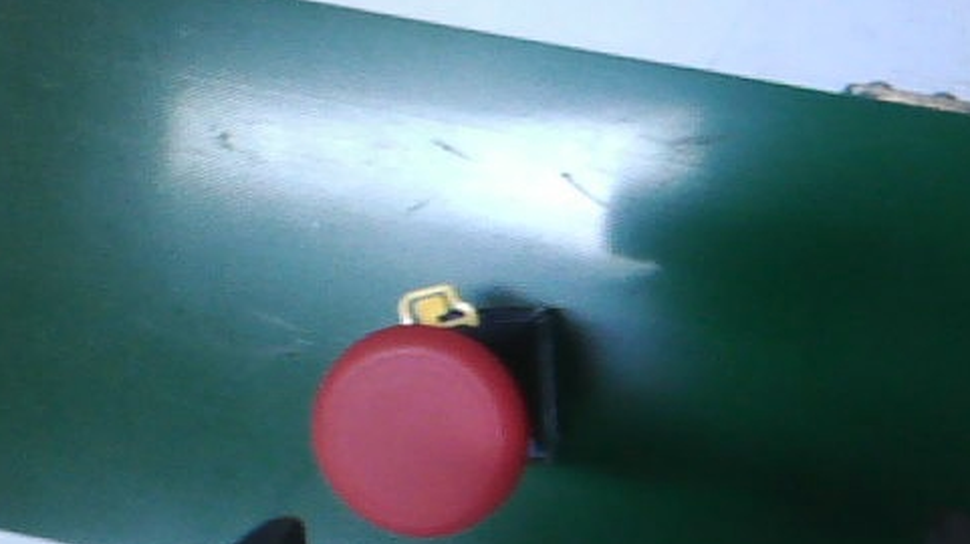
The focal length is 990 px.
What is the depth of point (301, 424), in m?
0.251
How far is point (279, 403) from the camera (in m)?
0.251
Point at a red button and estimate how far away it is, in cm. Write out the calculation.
Location: (418, 414)
Edges: (345, 354), (497, 506)
Span in the image = √((497 - 345)² + (506 - 354)²) = 215 px
Actual span ≈ 3.5 cm
Depth = focal length · actual span / span in the image = 990 · 3.5 / 215 = 16.1 cm
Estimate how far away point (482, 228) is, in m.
0.245
